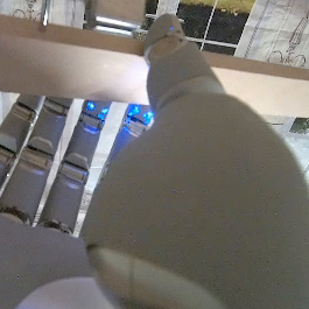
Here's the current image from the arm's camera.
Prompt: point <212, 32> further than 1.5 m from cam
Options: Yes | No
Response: No

